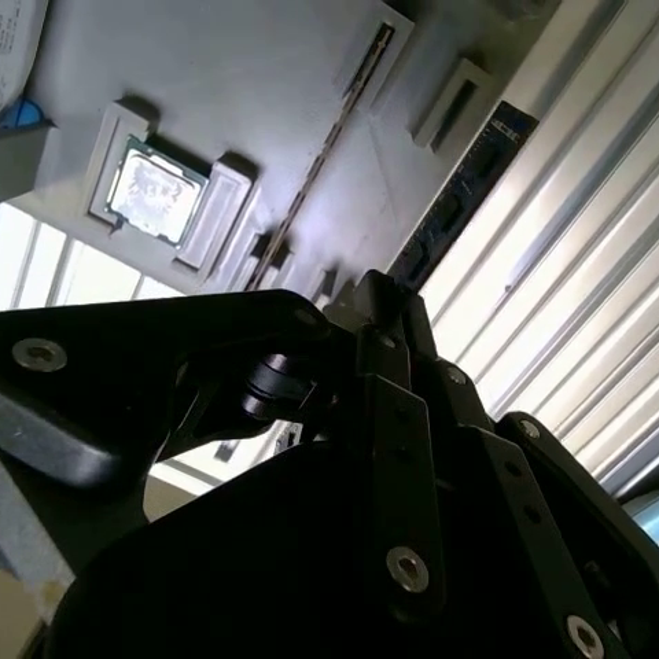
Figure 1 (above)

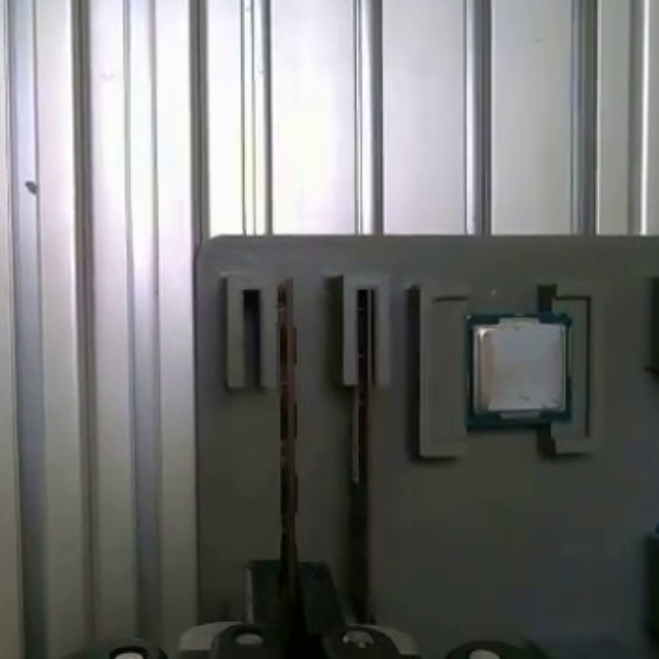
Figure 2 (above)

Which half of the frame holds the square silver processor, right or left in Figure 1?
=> Left
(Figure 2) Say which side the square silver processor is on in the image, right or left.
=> Right
